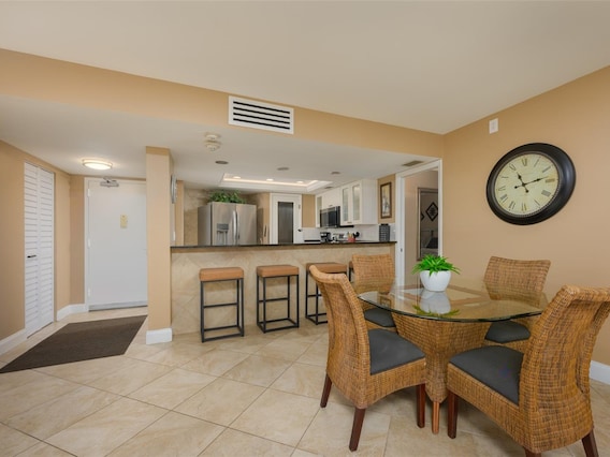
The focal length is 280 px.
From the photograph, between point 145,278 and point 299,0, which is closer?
point 299,0

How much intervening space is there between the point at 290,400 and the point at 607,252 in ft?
8.64

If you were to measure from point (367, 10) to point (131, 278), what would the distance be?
4.84 meters

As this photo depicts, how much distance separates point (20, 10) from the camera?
1.68 m

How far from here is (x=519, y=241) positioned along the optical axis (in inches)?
104

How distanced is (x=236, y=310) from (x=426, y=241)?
3226mm

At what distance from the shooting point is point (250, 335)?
322cm

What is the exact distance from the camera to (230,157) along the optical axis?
11.7ft

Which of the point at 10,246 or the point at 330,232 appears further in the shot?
the point at 330,232

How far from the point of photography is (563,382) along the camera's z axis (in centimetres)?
115

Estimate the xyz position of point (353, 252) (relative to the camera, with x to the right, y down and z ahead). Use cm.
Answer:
(74, 36, 414)

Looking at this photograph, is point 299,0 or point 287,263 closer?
point 299,0

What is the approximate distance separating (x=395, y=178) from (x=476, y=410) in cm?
326

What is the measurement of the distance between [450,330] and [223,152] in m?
2.94

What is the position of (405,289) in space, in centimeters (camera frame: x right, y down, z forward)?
(81, 49, 220)

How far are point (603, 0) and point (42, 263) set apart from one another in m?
5.64

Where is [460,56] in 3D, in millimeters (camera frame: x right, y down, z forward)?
(1128, -1249, 1971)

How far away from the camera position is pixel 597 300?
1.03m

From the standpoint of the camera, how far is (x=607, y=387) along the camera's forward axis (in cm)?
200

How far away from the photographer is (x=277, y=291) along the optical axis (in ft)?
12.2

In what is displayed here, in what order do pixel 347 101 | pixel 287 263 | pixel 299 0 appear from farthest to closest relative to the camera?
pixel 287 263, pixel 347 101, pixel 299 0

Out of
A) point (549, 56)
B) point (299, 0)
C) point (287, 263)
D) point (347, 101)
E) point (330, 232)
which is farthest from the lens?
point (330, 232)

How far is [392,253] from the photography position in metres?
4.28
